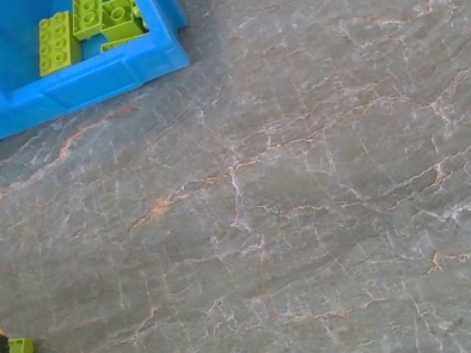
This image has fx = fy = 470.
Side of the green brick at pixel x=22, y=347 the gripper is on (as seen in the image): right
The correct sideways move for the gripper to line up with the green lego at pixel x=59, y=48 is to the left.
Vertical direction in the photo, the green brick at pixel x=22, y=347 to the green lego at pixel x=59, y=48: up.
